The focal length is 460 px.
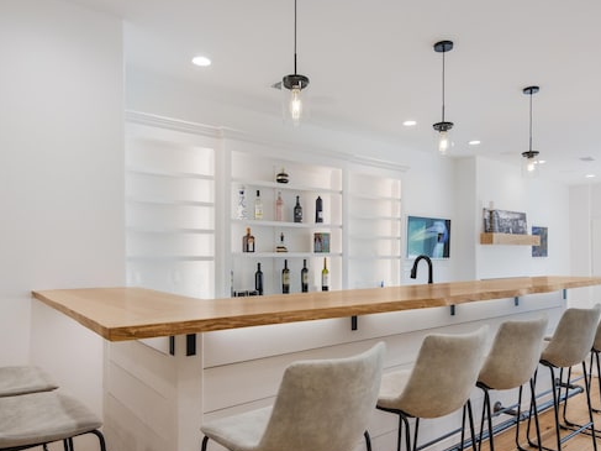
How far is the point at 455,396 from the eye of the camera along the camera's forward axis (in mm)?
1717

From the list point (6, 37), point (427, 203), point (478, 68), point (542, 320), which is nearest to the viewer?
point (542, 320)

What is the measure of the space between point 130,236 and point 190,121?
113 cm

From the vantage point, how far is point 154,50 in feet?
10.9

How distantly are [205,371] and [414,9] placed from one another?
89.8 inches

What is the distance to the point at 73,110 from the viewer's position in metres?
2.66

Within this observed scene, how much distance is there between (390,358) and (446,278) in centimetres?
443

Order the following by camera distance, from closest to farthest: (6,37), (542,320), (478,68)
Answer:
(542,320) < (6,37) < (478,68)

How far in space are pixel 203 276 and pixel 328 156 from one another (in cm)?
180

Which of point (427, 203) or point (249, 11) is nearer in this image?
point (249, 11)

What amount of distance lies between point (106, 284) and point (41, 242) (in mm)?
409

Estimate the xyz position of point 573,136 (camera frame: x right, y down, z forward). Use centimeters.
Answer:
(325, -105, 541)

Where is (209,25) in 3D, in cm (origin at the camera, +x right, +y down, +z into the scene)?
(-57, -125, 294)

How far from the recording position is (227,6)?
2718mm

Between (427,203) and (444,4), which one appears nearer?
(444,4)

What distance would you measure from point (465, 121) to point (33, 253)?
13.7 feet

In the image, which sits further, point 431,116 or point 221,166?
point 431,116

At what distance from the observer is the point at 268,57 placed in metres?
3.40

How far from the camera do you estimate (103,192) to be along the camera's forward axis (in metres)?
2.72

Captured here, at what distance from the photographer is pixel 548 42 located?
305cm

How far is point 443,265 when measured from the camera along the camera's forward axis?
21.3 feet

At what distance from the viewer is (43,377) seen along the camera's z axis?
7.08 ft

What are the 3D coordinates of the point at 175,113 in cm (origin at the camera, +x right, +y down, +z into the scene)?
(-107, -96, 401)
